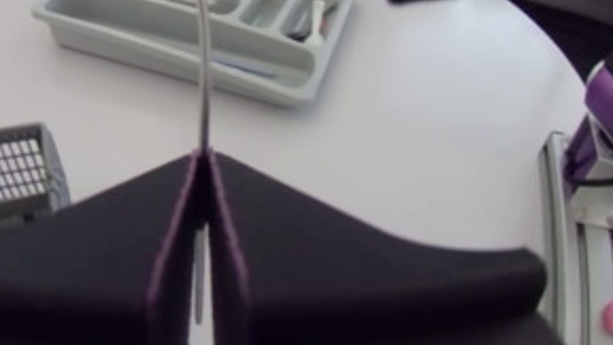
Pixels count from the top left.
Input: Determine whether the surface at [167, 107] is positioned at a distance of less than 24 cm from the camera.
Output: No.
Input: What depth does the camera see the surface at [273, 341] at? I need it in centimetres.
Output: Roughly 4.3 cm.
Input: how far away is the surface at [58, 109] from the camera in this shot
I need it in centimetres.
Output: Roughly 47.0 cm.
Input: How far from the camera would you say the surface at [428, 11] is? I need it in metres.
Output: Roughly 0.682 m.
